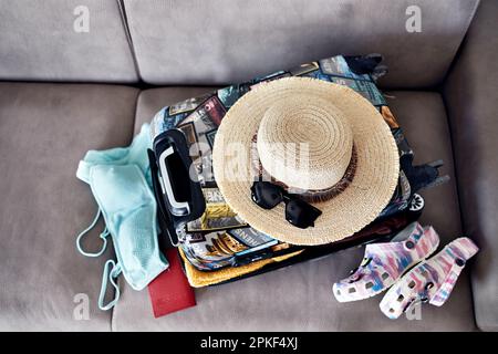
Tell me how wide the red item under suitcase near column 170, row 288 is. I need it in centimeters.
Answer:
8.8
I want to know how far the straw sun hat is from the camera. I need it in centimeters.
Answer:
99.6
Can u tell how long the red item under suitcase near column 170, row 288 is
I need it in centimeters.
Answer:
12.6
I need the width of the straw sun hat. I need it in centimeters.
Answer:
32.3
